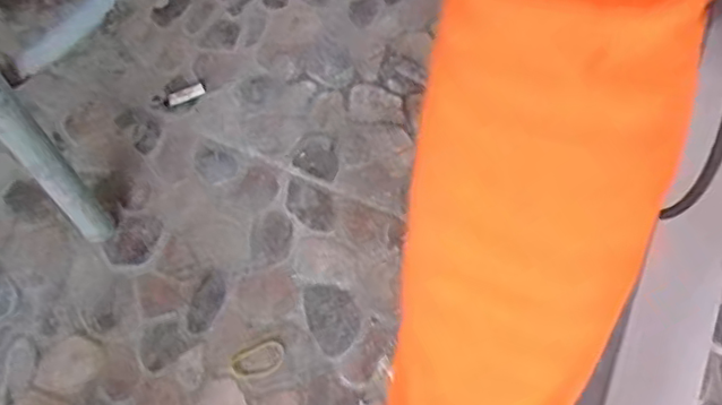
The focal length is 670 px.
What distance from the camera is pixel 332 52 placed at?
57.8 cm

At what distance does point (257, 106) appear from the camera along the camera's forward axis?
0.554 m

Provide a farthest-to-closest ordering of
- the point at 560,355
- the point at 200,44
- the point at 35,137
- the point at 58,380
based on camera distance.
1. the point at 200,44
2. the point at 58,380
3. the point at 35,137
4. the point at 560,355

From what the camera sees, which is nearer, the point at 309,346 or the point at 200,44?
the point at 309,346

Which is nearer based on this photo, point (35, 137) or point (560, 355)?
point (560, 355)

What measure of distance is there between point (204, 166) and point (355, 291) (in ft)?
0.518

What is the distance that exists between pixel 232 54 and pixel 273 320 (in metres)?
0.240

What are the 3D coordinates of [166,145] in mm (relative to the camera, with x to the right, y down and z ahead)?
(-157, -46, 540)

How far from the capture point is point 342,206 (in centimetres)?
51.1

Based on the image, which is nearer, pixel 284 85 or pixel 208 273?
pixel 208 273

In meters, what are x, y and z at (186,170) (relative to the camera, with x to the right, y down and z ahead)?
(-0.138, -0.025, 0.528)

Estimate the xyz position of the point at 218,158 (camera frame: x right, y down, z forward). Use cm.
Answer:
(-11.3, -3.5, 52.9)

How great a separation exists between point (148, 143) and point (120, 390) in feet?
0.642

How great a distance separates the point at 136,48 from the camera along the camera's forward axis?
57.8cm

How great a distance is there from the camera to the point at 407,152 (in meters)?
0.529

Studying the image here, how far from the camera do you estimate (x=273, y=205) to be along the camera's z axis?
0.514m

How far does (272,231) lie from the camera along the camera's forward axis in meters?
0.504

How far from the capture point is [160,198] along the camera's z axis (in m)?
0.515

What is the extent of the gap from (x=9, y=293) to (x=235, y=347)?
0.173m

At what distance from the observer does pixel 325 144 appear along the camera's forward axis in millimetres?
535

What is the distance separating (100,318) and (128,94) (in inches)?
7.45

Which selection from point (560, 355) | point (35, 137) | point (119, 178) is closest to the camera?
point (560, 355)

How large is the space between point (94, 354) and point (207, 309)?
8.2 cm
